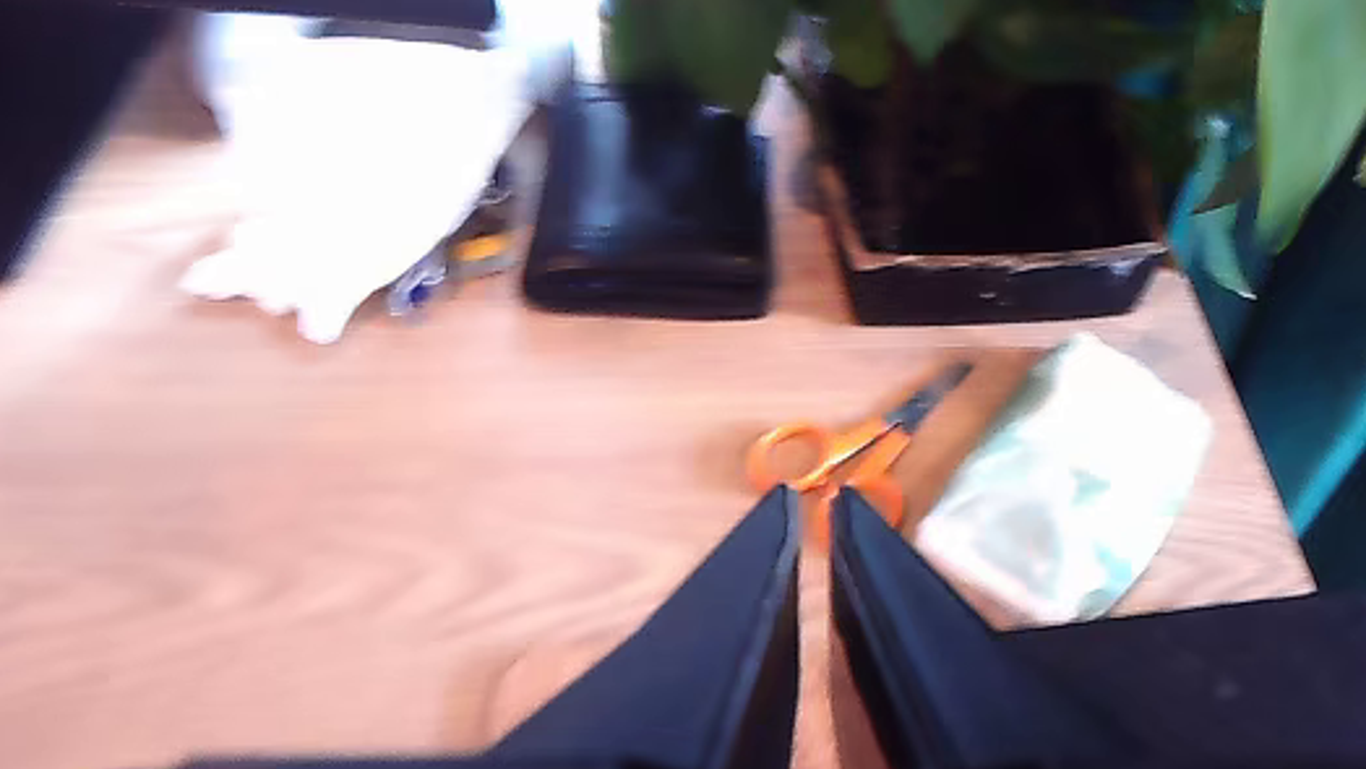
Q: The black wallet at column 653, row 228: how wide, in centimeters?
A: 9 cm
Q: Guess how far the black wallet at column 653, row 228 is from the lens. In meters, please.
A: 0.45 m
